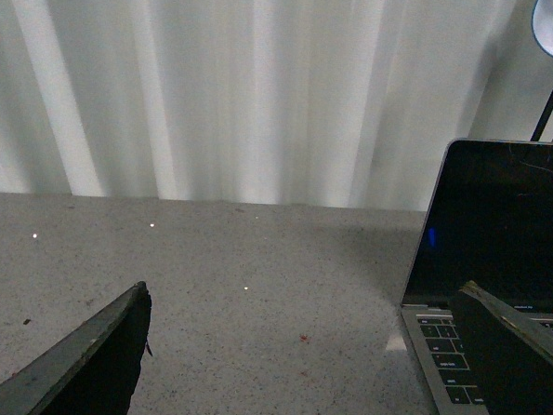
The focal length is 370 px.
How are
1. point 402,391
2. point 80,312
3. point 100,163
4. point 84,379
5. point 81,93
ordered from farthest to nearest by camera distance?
1. point 100,163
2. point 81,93
3. point 80,312
4. point 402,391
5. point 84,379

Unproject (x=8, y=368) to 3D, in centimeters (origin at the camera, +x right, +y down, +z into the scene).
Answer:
(-25.5, 15.3, 34.0)

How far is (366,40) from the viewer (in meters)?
0.499

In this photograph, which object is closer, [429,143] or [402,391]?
[402,391]

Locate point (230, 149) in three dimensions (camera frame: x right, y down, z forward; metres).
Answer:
(-0.073, -0.093, 0.599)

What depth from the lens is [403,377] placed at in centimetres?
35.8

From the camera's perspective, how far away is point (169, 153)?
58.2cm

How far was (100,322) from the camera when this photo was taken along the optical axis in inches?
3.07

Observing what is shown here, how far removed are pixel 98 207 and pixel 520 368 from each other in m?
0.635

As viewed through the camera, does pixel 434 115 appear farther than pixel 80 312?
Yes

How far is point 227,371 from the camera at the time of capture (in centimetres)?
35.1

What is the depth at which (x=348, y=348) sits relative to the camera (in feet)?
1.261

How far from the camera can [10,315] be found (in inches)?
15.59

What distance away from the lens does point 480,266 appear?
0.397 meters

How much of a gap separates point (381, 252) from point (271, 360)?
248mm

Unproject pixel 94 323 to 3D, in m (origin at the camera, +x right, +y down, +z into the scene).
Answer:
(-0.039, 0.025, 0.078)

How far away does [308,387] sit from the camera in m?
0.341

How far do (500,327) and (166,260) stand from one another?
0.459 metres

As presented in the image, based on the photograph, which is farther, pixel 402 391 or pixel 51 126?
pixel 51 126

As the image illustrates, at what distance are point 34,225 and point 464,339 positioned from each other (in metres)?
0.616

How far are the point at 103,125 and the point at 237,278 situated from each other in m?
0.331

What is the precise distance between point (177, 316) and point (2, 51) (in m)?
0.465

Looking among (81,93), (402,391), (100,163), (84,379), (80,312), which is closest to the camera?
(84,379)
